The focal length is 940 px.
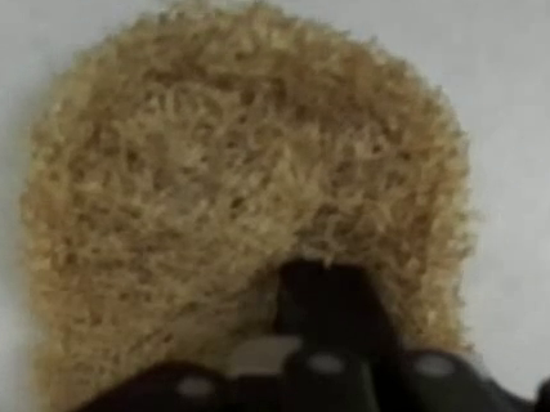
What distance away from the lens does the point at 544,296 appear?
185mm

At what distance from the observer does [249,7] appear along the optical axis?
0.163m

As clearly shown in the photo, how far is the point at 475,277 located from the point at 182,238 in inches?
2.23

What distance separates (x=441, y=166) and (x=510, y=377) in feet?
0.154

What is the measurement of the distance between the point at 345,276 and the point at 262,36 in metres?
0.043

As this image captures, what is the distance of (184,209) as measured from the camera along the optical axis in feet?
0.535

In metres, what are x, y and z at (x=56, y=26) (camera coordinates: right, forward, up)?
(-0.038, 0.159, 0.031)

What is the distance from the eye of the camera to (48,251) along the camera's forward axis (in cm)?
16.3

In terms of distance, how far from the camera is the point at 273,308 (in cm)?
16.7

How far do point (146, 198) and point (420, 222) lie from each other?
1.89 inches

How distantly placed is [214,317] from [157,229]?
19 millimetres

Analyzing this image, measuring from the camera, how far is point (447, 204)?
0.170m

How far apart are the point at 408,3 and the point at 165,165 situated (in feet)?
0.166

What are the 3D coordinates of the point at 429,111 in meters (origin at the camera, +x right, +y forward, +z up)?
(0.026, 0.168, 0.016)

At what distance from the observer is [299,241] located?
16.6 cm

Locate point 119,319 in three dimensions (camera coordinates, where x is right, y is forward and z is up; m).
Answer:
(-0.028, 0.166, -0.020)

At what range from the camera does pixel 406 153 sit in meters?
0.168

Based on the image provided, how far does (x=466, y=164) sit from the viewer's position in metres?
0.176
